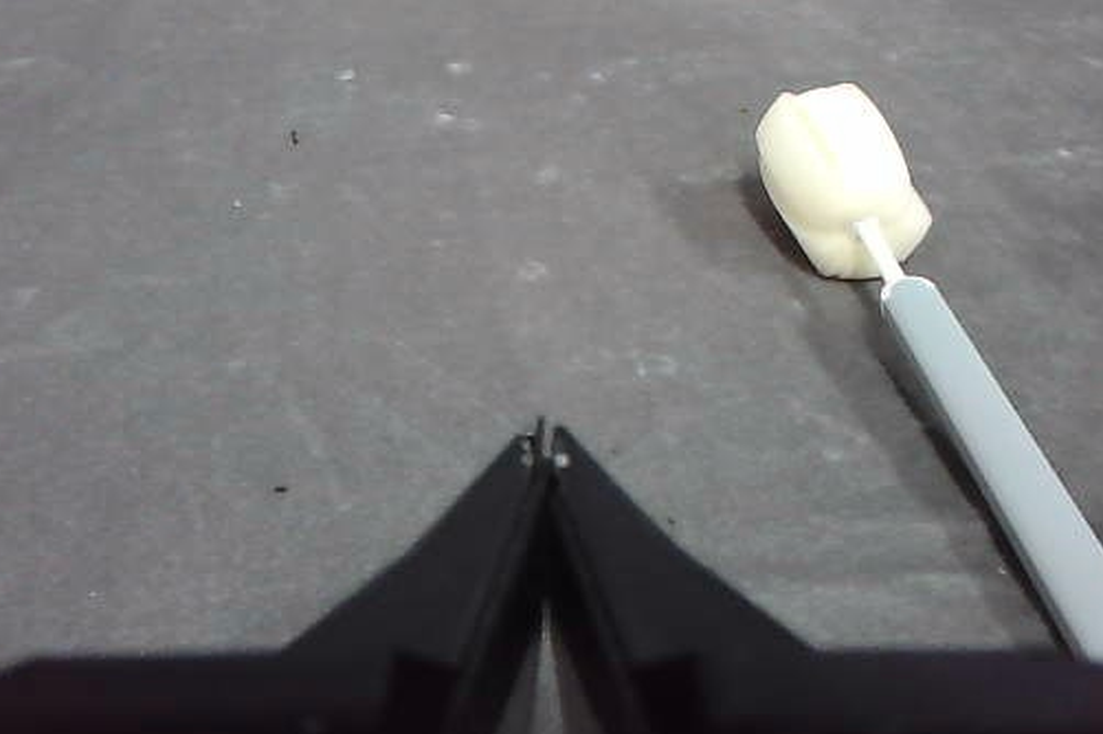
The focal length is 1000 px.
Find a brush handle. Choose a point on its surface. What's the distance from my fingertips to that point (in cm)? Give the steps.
Where the fingertips would meet: at (543, 460), depth ≈ 13.3 cm
Brush handle: at (1101, 618), depth ≈ 24.5 cm
Ahead = object depth − fingertip depth = 24.5 − 13.3 = 11.2 cm
Right of the fingertips ≈ 13.6 cm
Down from the fingertips ≈ 6.1 cm
Straight-line distance = √(ahead² + right² + down²) = √(11.2² + 13.6² + 6.1²) = 18.6 cm
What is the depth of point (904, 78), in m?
0.58
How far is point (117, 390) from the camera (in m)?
0.33
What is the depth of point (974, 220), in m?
0.44
